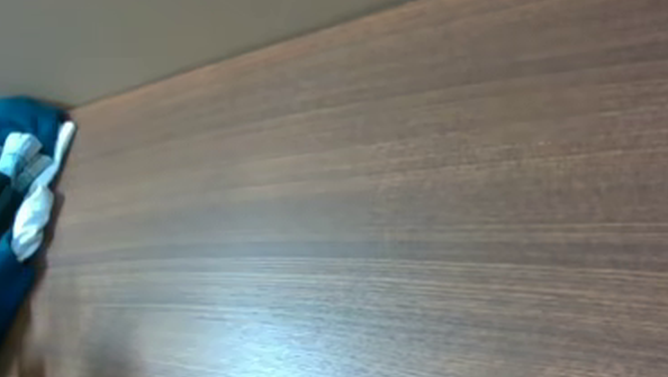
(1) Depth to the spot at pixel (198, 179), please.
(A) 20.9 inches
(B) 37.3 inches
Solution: A
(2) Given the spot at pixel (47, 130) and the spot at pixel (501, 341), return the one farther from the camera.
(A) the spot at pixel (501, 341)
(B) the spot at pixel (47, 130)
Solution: B
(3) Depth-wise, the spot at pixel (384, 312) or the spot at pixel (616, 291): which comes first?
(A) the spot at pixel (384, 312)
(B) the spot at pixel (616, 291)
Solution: B
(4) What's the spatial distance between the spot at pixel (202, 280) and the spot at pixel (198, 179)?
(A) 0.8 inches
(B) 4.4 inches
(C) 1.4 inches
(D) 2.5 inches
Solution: B
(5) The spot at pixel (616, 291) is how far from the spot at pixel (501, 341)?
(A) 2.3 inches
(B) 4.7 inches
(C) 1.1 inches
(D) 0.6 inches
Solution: A
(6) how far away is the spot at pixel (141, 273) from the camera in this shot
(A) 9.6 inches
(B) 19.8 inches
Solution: B
